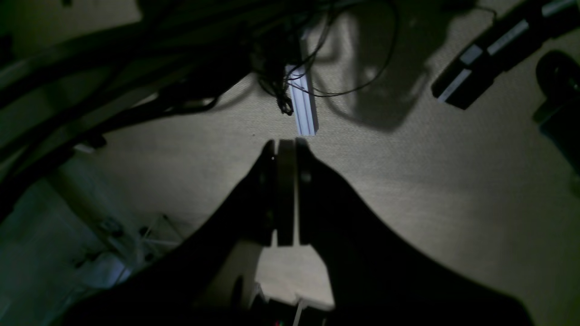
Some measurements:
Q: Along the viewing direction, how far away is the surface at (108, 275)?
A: 1215 mm.
